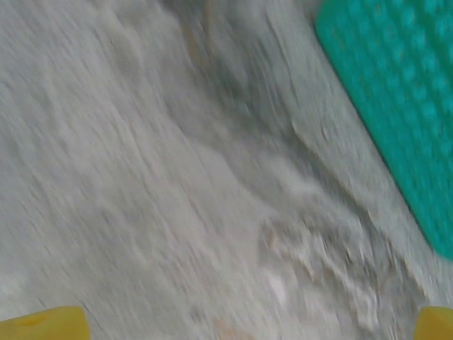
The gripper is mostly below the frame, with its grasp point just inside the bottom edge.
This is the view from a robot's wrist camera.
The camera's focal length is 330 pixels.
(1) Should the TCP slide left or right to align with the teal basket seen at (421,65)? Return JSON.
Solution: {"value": "right"}
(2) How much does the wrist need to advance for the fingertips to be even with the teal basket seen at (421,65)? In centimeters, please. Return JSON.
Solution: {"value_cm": 9.4}
